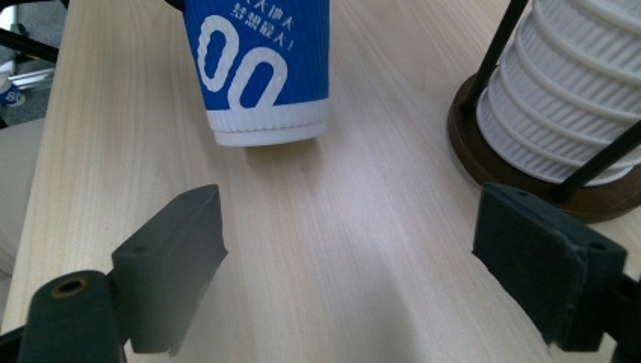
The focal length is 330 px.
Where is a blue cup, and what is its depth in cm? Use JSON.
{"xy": [260, 71], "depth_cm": 13.4}
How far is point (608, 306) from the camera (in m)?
0.06
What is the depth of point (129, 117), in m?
0.20
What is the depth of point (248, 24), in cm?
12.7
